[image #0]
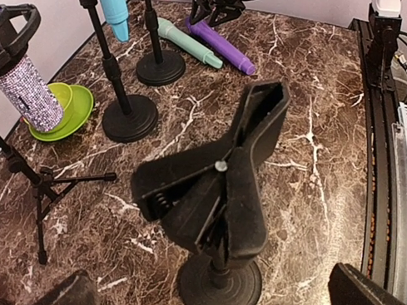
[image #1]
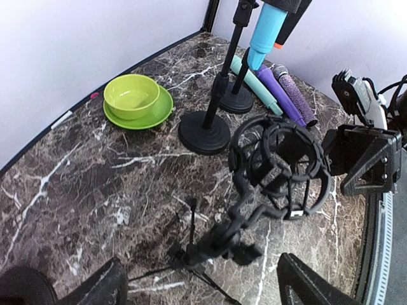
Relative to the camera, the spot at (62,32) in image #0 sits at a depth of sixty-three centimetres.
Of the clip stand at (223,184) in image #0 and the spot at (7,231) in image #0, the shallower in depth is the clip stand at (223,184) in image #0.
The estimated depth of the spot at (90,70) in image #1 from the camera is forty-four centimetres.
